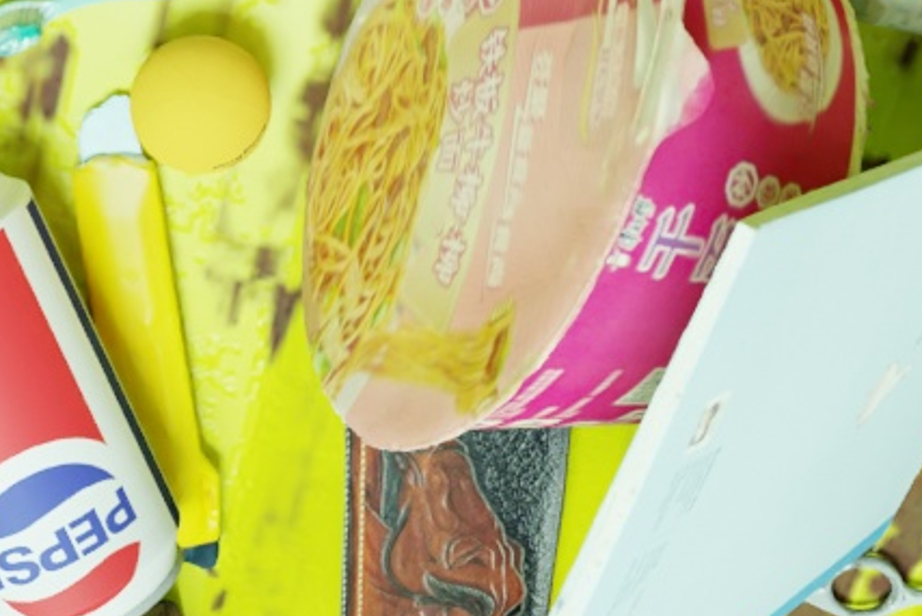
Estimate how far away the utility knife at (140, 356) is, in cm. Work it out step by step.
Edges: (101, 100), (190, 561)
True size across the line of sight ≈ 14.5 cm
Apparent size = √((190 - 101)² + (561 - 100)²) = 470 px
Focal length ≈ 1980 px
Depth = focal length · true size / apparent size = 1980 · 14.5 / 470 = 61.1 cm
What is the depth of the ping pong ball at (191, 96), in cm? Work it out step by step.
Edges: (129, 104), (271, 104)
True size across the line of sight ≈ 4.0 cm
Apparent size = 271 - 129 = 142 px
Depth = focal length · true size / apparent size = 1980 · 4.0 / 142 = 55.8 cm
